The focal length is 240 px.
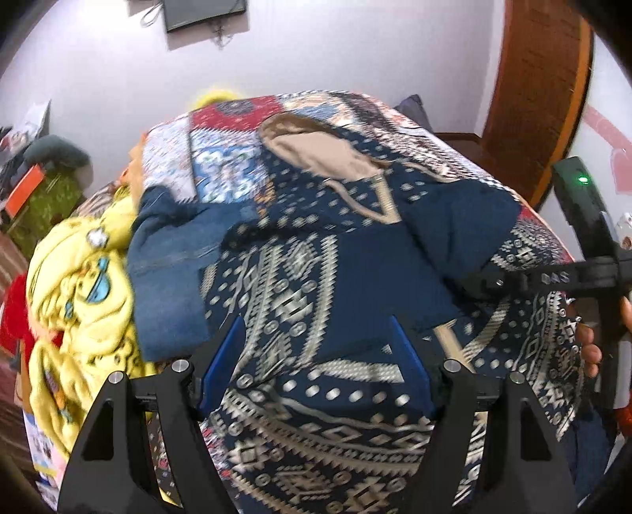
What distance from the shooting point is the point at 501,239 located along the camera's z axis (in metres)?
0.250

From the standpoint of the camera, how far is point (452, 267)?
23.7 centimetres

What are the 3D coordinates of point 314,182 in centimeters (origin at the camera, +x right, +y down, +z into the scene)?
(-0.3, -10.8, 35.0)

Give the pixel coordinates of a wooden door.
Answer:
(537, 91)

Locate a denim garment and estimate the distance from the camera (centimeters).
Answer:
(170,257), 30.7 centimeters

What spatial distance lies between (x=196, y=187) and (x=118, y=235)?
171 millimetres

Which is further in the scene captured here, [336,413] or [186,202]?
[186,202]

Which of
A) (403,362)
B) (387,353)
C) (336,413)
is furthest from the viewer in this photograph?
(387,353)

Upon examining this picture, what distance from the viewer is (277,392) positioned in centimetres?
18.5

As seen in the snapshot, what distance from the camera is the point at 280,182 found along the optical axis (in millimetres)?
377

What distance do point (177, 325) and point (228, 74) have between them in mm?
1240

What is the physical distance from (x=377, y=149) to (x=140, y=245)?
416 mm

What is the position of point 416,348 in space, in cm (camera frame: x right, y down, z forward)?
(3.9, 3.6, 8.4)

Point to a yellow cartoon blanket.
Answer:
[79,293]

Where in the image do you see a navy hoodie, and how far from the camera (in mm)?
(300, 285), 246 mm

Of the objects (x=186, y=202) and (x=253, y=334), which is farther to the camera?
(x=186, y=202)

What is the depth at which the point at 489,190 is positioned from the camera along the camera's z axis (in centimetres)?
28.3

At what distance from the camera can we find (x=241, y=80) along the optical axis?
3.172 feet

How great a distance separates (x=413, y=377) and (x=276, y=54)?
138.4 centimetres

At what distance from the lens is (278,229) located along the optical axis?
28.7 cm

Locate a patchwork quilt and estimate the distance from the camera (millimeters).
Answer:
(229,131), 464 millimeters

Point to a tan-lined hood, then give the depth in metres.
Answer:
(316,154), 0.361 metres

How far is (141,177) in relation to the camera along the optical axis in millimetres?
349
